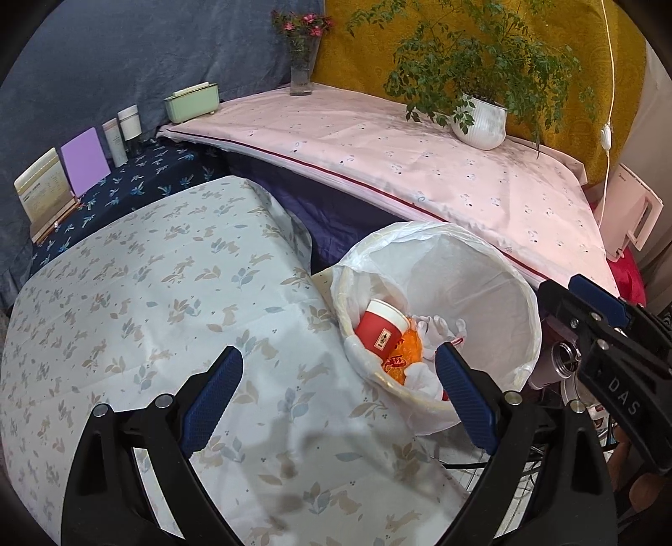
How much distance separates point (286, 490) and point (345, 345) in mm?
140

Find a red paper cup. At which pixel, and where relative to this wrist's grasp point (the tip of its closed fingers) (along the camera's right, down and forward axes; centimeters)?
(382, 329), offset (6.2, 4.1, 20.9)

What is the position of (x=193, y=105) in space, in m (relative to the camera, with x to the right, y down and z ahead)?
(-0.493, -0.576, 0.648)

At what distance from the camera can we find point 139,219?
0.363 metres

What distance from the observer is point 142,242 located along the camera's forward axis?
322 mm

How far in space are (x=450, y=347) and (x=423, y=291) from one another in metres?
0.321

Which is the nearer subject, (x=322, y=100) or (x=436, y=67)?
(x=436, y=67)

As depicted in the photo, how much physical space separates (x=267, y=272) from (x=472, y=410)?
0.257m

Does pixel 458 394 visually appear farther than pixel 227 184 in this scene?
No

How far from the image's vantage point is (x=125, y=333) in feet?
0.731

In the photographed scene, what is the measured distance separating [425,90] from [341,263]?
20.69 inches

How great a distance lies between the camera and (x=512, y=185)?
16.61 inches

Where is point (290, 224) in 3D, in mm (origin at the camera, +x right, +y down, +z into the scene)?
(-105, -109, 577)

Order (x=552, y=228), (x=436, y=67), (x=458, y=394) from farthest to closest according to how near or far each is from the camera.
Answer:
(x=436, y=67) → (x=552, y=228) → (x=458, y=394)

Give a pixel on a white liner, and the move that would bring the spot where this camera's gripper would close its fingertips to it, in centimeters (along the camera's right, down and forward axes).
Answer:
(482, 268), offset (20.8, -4.1, 19.7)

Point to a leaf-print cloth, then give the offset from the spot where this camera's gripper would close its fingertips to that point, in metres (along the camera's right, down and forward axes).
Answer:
[147, 303], offset (-0.231, 0.002, 0.122)

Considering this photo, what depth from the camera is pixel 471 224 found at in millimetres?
320

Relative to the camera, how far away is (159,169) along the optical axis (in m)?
0.578

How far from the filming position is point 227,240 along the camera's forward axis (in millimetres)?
326

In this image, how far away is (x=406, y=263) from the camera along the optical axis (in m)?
0.363

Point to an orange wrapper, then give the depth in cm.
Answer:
(405, 358), 36.0 cm
